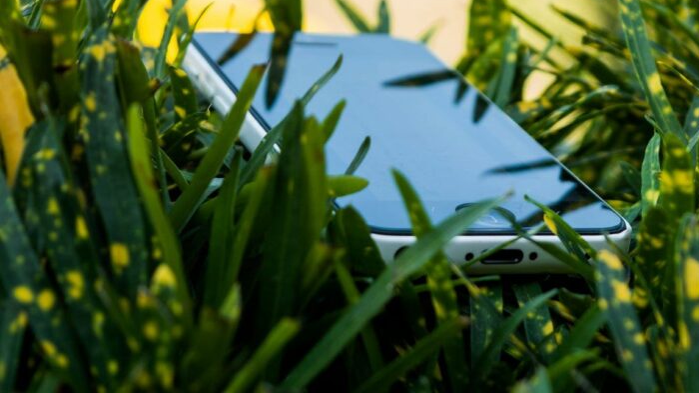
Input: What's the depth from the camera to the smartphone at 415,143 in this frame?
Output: Around 43.1 centimeters.
